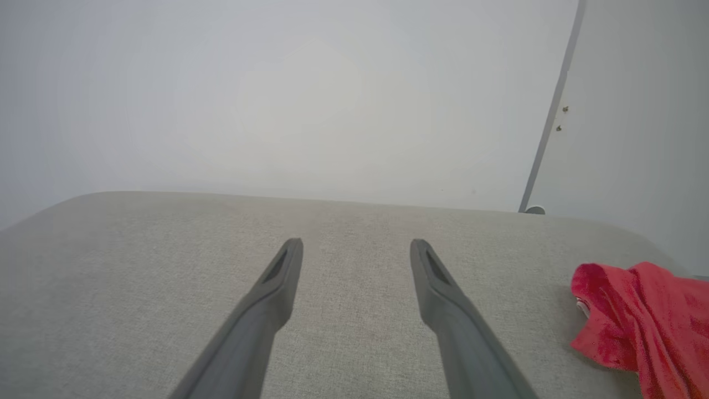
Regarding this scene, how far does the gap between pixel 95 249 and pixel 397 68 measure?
0.549 metres

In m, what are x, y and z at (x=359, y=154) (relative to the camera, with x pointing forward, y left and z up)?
(0.593, -0.011, 0.096)

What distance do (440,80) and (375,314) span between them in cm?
43.2

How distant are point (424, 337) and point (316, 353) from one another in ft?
0.302

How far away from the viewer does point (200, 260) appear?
328 millimetres

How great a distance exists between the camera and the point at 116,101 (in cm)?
59.7

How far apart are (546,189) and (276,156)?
59.3 centimetres

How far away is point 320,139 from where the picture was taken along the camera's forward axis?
589 mm

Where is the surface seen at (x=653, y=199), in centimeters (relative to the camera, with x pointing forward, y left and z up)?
(55.2, -63.0, -0.1)

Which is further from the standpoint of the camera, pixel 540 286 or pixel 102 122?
pixel 102 122

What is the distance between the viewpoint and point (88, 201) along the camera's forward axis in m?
0.534

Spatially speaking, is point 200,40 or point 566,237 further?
point 200,40

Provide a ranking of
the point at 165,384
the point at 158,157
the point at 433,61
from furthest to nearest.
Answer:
1. the point at 158,157
2. the point at 433,61
3. the point at 165,384

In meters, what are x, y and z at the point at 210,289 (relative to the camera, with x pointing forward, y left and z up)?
(0.287, 0.151, -0.095)

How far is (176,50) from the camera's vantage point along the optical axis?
1.750 ft

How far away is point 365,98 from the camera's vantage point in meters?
0.537

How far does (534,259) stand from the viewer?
32.0cm

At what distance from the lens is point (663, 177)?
0.527m

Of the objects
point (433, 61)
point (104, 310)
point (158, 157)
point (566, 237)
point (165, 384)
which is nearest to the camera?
point (165, 384)

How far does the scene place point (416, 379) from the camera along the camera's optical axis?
20.7 centimetres

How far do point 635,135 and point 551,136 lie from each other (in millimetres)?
156

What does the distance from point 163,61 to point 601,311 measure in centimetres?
76.9

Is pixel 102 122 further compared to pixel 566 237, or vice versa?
pixel 102 122
